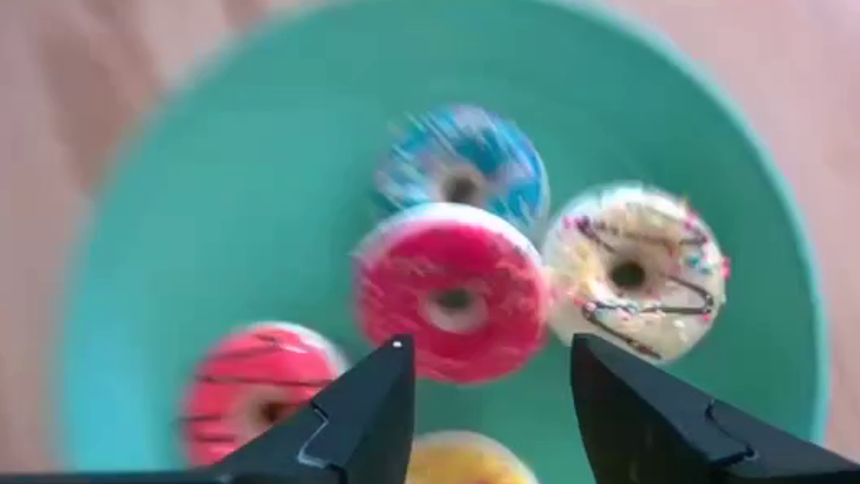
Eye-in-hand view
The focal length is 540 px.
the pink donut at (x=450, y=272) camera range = 4.8 inches
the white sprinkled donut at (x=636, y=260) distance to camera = 5.3 inches
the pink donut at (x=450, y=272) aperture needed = 1.7 inches
